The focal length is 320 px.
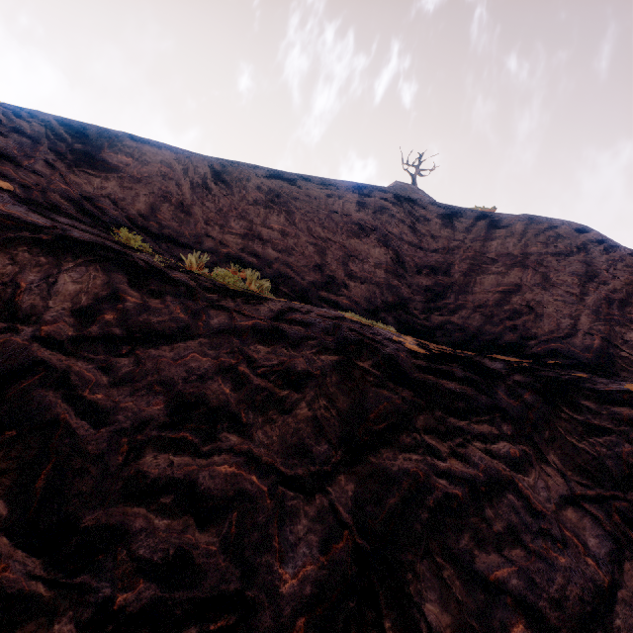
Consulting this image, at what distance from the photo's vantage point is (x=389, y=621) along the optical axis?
2062 mm

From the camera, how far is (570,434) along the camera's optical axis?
3840 millimetres

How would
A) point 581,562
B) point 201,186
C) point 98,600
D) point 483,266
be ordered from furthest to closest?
point 483,266, point 201,186, point 581,562, point 98,600

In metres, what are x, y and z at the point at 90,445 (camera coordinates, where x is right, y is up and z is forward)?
(-1.76, -1.01, 2.47)

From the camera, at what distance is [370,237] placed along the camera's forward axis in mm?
9469

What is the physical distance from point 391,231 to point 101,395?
8.92 metres

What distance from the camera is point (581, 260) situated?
8453mm

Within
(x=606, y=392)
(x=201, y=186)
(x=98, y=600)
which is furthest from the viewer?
(x=201, y=186)

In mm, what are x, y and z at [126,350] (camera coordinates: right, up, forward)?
(-1962, -352, 3262)

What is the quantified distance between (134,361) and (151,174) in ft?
19.6

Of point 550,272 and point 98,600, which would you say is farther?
point 550,272

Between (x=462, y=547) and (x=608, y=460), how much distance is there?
7.72ft

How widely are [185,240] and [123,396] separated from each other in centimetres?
473

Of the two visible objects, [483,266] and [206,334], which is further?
[483,266]

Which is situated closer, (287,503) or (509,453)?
(287,503)

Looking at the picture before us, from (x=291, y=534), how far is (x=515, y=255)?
382 inches

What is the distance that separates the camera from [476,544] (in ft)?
8.58

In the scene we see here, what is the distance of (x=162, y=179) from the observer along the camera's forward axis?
24.6 feet

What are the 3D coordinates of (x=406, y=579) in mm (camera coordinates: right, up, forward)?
(646, -1896, 2285)

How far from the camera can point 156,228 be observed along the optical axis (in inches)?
259

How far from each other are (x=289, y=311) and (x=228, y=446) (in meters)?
2.44

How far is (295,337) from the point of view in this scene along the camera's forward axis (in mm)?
4238

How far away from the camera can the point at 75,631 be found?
5.54 feet
